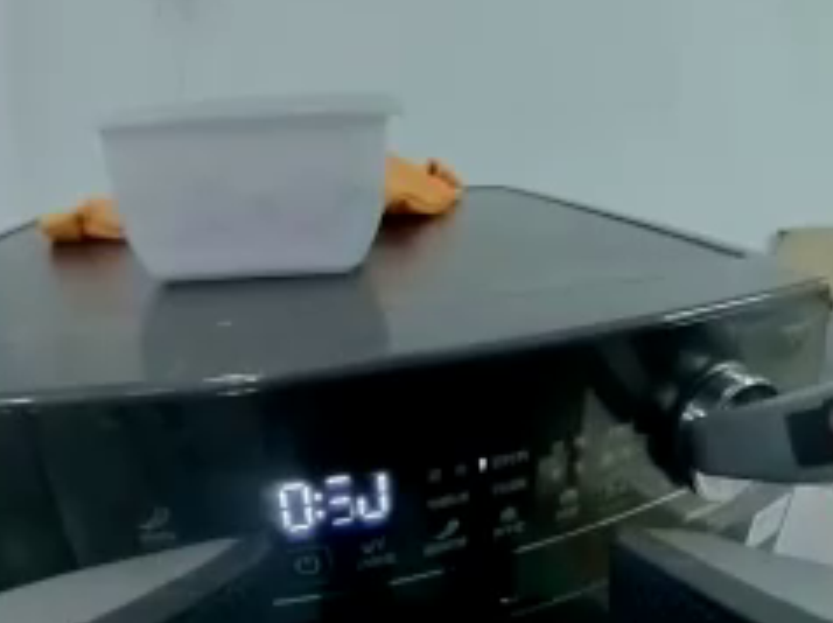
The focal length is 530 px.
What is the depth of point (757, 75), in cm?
112.9
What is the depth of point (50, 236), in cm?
36.6
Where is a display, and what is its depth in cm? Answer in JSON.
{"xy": [327, 502], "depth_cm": 17.9}
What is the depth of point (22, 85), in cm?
70.7
